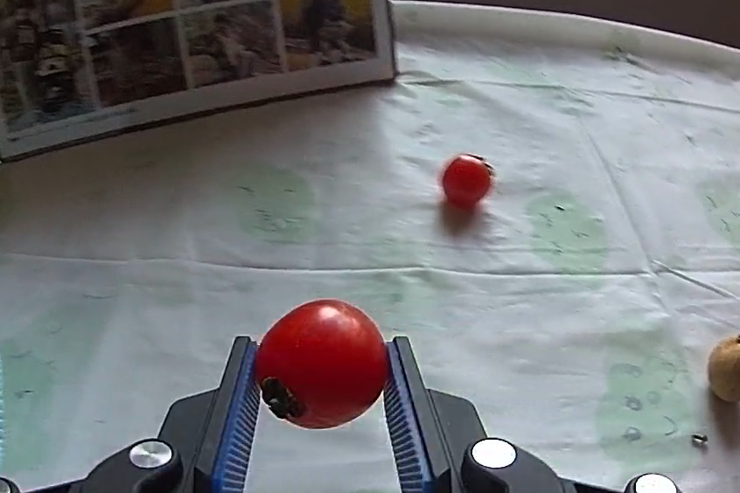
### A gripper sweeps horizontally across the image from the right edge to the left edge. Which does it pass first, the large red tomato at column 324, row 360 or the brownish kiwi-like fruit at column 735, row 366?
the brownish kiwi-like fruit

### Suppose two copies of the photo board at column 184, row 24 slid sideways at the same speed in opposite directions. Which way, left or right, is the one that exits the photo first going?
left

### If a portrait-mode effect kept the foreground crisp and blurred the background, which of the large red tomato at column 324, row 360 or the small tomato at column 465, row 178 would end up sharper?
the large red tomato

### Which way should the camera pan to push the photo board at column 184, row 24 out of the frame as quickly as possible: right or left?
right

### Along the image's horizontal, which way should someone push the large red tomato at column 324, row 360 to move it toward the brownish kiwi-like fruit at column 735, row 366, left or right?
right

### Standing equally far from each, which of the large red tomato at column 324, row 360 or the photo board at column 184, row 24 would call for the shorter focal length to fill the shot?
the photo board

